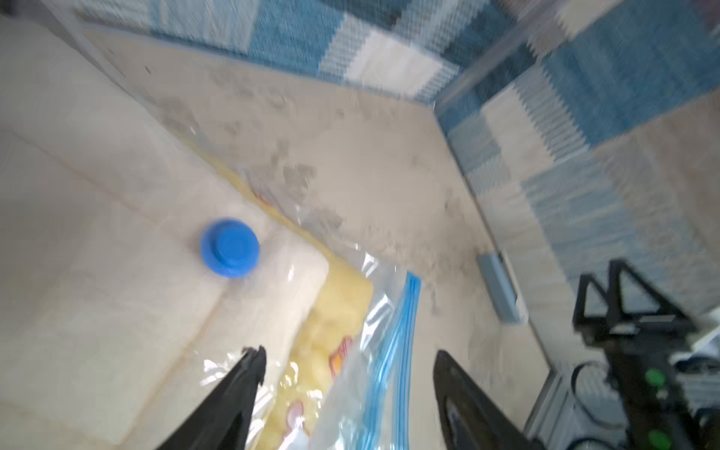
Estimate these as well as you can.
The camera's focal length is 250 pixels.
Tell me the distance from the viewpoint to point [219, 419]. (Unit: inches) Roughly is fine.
3 inches

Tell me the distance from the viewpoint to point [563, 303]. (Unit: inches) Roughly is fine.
24 inches

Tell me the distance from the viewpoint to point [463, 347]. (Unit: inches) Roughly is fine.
17 inches

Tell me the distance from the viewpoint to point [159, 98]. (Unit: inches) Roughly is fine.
12 inches

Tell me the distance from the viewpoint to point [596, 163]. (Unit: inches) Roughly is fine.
21 inches

